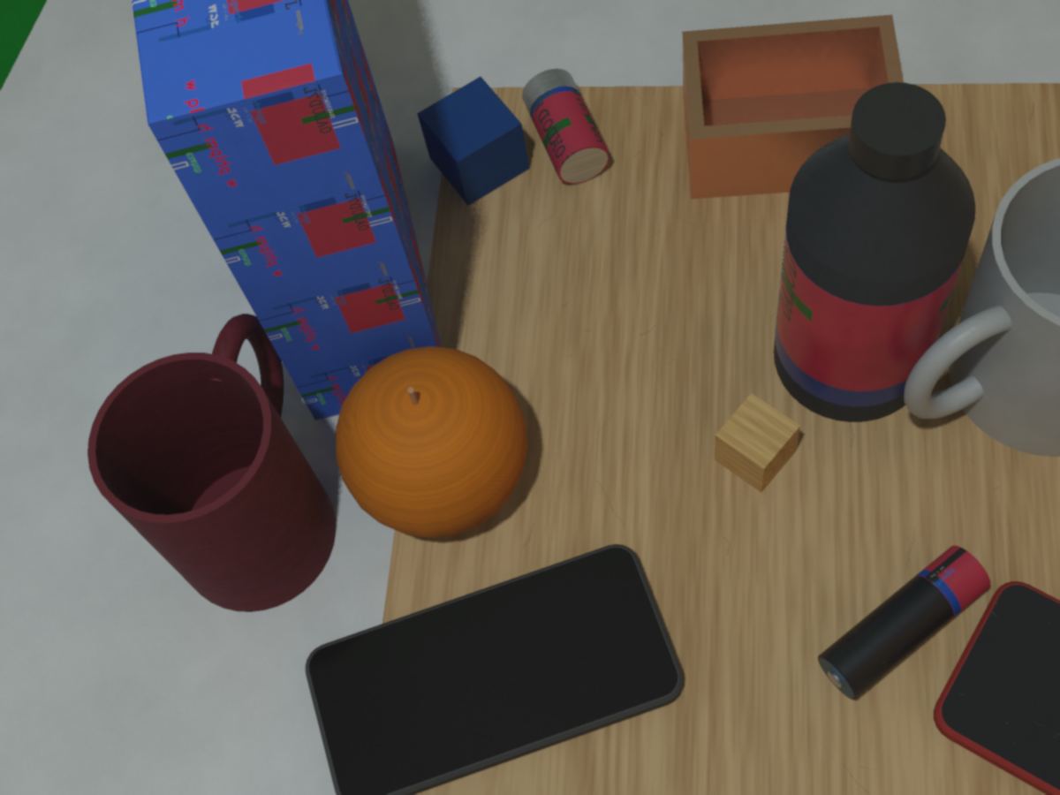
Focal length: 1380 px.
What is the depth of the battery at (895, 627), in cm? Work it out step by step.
True size ≈ 7.3 cm
Edge pixels: (832, 681), (977, 560)
Size in the image = sqrt((977 - 832)^2 + (681 - 560)^2) = 189 px
Depth = focal length * true size / size in the image = 1380 * 7.3 / 189 = 53.3 cm
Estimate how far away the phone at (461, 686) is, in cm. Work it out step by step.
True size ≈ 14.0 cm
Edge pixels: (322, 735), (660, 617)
Size in the image = sqrt((660 - 322)^2 + (735 - 617)^2) = 358 px
Depth = focal length * true size / size in the image = 1380 * 14.0 / 358 = 54.0 cm
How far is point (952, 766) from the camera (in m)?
0.51
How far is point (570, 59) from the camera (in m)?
0.69
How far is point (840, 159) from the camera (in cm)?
47.4
